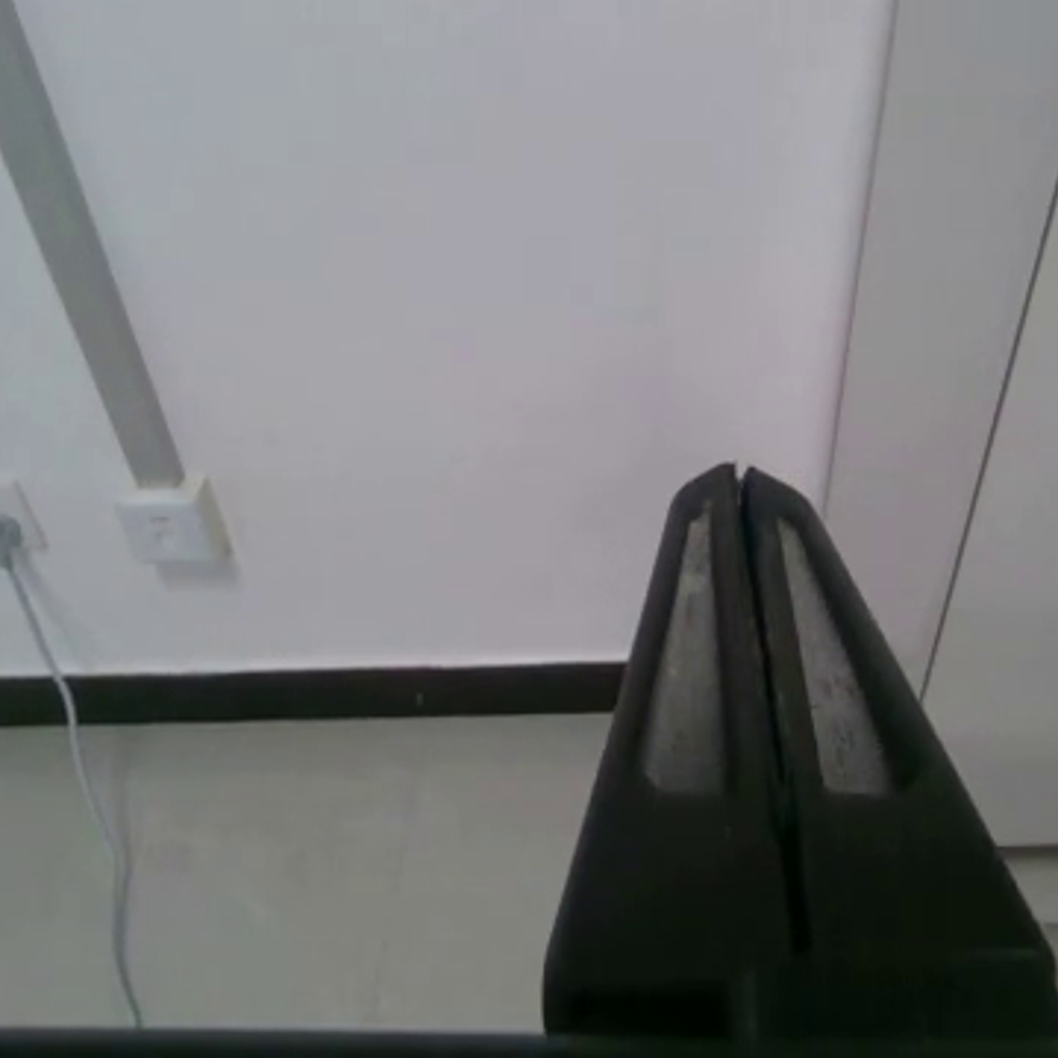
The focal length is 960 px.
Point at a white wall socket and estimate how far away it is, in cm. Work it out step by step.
Pixel: (171, 515)
Opposite edges: (127, 540), (218, 515)
Size in the image = sqrt((218 - 127)^2 + (540 - 515)^2) = 94 px
Real size ≈ 7.1 cm
Distance from the camera = focal length * real size / size in the image = 960 * 7.1 / 94 = 72.5 cm
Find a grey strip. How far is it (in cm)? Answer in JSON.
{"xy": [113, 371], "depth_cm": 63.9}
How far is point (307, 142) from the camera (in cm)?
57.4
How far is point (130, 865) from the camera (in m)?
0.765
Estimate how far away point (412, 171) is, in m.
0.590
